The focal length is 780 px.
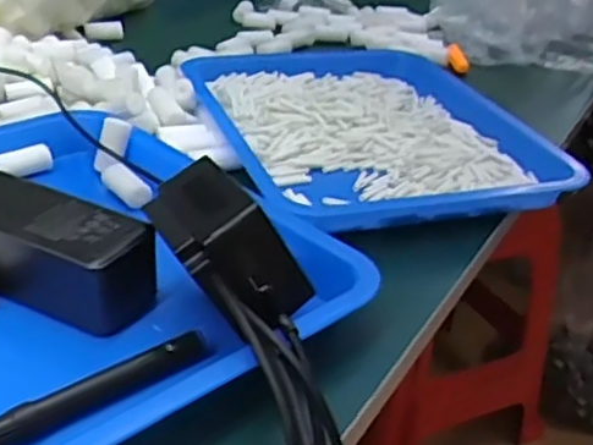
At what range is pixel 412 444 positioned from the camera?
1.334m

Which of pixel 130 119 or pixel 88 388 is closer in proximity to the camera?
pixel 88 388

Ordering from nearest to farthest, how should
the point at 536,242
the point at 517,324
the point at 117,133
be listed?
the point at 117,133
the point at 536,242
the point at 517,324

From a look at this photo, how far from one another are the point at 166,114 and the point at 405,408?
2.726 ft

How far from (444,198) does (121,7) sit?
53.8 cm

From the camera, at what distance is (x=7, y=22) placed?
0.757m

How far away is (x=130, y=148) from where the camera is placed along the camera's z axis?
1.919 feet

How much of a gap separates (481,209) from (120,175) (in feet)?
0.876

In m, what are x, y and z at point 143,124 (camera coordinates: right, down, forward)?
(-0.124, -0.080, 0.633)

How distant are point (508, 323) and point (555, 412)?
19.1 centimetres

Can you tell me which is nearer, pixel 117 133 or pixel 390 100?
pixel 117 133

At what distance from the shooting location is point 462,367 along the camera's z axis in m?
1.683

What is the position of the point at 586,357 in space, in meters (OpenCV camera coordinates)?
(0.571, 0.266, 1.528)

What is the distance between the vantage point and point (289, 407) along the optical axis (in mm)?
335

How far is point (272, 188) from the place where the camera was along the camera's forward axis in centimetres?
53.1

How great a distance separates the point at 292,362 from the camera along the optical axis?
1.187 ft

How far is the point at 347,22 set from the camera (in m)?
0.959

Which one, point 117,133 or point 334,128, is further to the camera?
point 334,128

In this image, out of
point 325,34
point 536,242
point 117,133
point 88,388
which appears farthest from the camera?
point 536,242

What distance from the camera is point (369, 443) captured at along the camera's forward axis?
1.335 meters

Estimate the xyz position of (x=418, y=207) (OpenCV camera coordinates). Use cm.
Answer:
(8.8, -1.1, 56.2)

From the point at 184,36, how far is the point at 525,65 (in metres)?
0.484

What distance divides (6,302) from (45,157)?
0.546 feet
